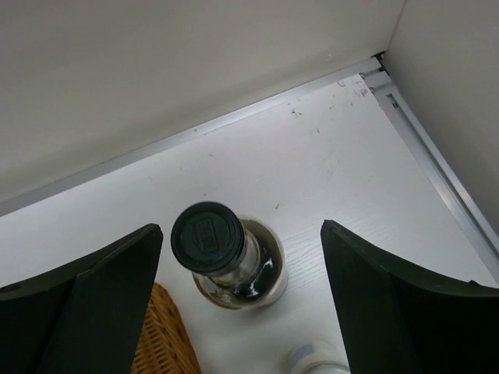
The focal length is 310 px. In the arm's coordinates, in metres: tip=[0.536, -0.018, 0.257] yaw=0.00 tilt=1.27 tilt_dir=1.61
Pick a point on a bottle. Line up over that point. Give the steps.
Bottle: pixel (232, 255)
Spot straight below the gripper: (240, 229)
Offset right in the image: about 0.000 m
Offset up in the image: about -0.016 m
Image right, in the arm's axes = (cos(yaw), sin(yaw)) = (cos(0.00), sin(0.00)) = (1.000, 0.000)
Image up, in the arm's axes = (-sin(yaw), cos(yaw)) = (0.000, 1.000)
Move = offset right * image right + offset up * image up = 0.000 * (1.000, 0.000) + (-0.016) * (0.000, 1.000) = (0.000, -0.016) m
Target = tip + move = (0.536, -0.018) + (0.000, -0.016) = (0.536, -0.034) m
Length of the move = sqrt(0.000^2 + (-0.016)^2) = 0.016 m
Lined up before the move (within 0.02 m)? 0.016 < 0.02, so yes
